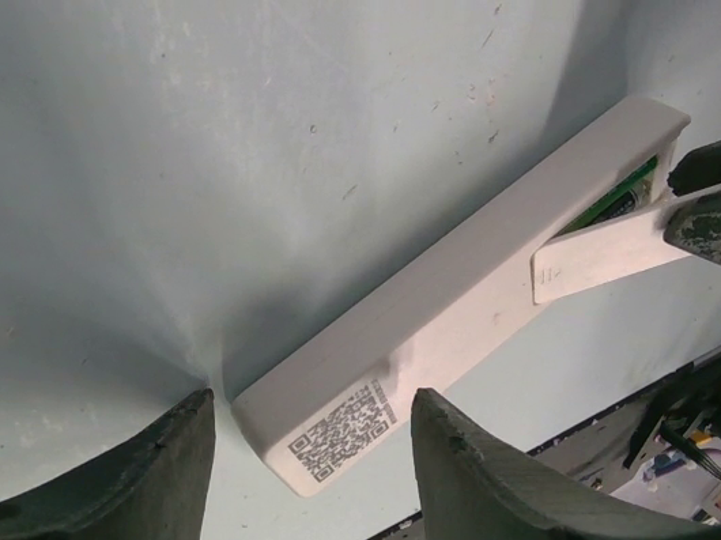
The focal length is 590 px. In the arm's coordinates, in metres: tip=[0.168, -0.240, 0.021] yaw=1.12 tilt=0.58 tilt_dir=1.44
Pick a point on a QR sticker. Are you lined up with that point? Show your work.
QR sticker: pixel (362, 418)
Going straight down, the gripper lands at: (311, 402)
Error right in the picture ≈ 0.012 m
Error up in the picture ≈ -0.007 m
Picture right, in the arm's axes = (cos(yaw), sin(yaw)) = (cos(1.12), sin(1.12)) = (0.436, 0.900)
Picture up, in the arm's axes = (-sin(yaw), cos(yaw)) = (-0.900, 0.436)
Move = error right · picture right + error up · picture up = 0.012 · (0.436, 0.900) + (-0.007) · (-0.900, 0.436) = (0.012, 0.008) m
Target = tip + move = (0.168, -0.240) + (0.012, 0.008) = (0.180, -0.232) m
Length of the move = √(0.012² + 0.008²) = 0.014 m
Lined up (within 0.02 m)? 0.014 < 0.02, so yes
